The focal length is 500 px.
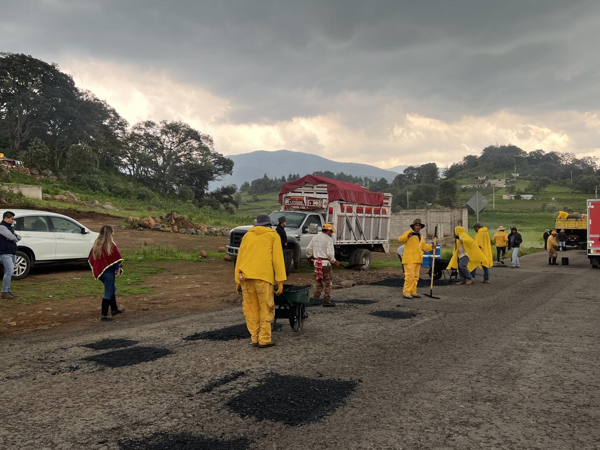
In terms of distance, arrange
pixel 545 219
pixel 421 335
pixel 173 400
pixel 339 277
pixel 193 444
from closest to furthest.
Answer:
pixel 193 444, pixel 173 400, pixel 421 335, pixel 339 277, pixel 545 219

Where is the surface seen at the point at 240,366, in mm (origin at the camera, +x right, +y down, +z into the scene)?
(-678, 1612, 5663)

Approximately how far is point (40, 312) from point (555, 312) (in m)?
9.73

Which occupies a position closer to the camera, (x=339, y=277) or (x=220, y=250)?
(x=339, y=277)

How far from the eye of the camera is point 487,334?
754 cm

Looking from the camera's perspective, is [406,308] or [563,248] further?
[563,248]

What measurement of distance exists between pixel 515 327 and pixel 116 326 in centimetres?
653

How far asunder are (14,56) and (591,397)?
200 feet

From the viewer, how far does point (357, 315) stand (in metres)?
8.95

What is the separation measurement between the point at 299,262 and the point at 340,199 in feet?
8.60

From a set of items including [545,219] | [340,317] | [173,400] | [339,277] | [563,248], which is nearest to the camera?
[173,400]

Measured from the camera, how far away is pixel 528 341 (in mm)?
7105

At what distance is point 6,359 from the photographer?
608 centimetres

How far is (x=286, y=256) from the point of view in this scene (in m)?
8.16

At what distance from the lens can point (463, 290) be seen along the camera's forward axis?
42.7ft

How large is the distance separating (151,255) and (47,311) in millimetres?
7931

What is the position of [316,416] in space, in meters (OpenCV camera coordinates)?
(0.14, 1.63, 4.23)

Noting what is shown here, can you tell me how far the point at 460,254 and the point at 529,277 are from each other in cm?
384

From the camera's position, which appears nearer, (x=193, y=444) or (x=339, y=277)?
(x=193, y=444)

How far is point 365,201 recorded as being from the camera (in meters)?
17.8

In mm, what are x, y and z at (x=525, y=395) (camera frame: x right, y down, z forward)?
(2193, 1659, 4875)

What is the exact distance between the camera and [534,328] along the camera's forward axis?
800 centimetres

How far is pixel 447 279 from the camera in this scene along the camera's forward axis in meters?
15.5
